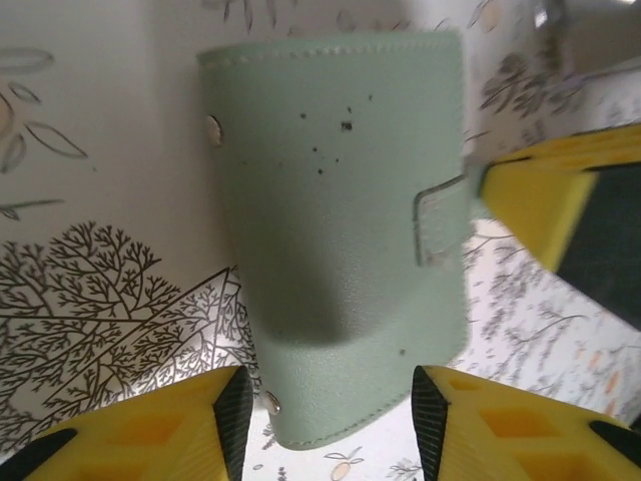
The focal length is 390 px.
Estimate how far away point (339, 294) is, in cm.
9.7
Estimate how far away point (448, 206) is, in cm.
11.5
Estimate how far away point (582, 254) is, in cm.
12.1
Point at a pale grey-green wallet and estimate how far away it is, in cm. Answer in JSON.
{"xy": [342, 220], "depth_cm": 9.2}
